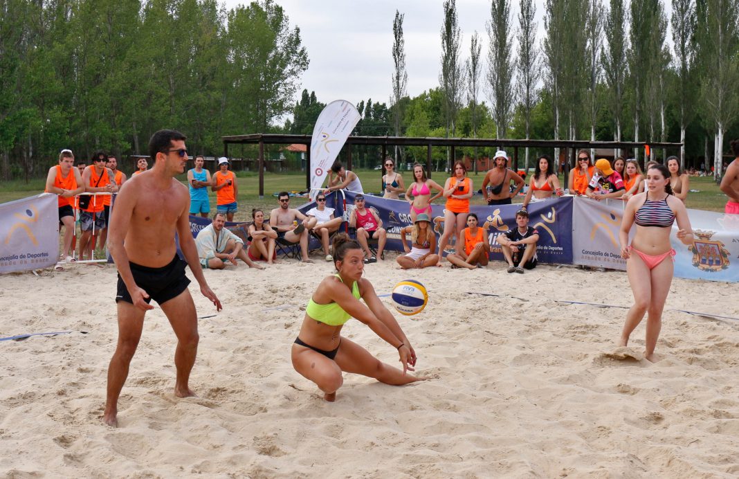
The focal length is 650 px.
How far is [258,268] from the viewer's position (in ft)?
31.7

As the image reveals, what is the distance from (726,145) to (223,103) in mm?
39034

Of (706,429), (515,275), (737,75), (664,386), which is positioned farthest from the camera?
(737,75)

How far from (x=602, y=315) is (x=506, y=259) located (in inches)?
137

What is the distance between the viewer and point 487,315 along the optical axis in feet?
21.6

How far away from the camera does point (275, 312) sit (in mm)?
6727

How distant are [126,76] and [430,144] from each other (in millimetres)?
20258

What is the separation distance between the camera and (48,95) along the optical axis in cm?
3152

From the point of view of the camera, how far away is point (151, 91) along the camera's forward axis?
1484 inches

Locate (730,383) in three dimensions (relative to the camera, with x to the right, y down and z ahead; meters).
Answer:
(2.54, 1.02, 4.56)

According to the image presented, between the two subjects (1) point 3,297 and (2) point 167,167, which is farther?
(1) point 3,297

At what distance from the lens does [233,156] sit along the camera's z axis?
51.9 metres

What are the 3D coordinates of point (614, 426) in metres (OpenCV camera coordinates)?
(1.43, 1.09, 3.80)

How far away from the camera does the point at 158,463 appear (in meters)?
3.29

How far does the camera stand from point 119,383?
3.80 metres

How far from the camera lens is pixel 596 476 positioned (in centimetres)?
312

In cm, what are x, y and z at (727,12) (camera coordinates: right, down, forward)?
(1852, -1176, 3353)

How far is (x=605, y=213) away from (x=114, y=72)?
31.9m

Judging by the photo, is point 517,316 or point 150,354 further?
point 517,316

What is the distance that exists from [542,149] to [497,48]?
14.0 m

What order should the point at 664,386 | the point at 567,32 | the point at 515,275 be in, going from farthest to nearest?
the point at 567,32 → the point at 515,275 → the point at 664,386

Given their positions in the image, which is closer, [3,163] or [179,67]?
[3,163]

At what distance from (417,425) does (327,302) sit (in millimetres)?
970
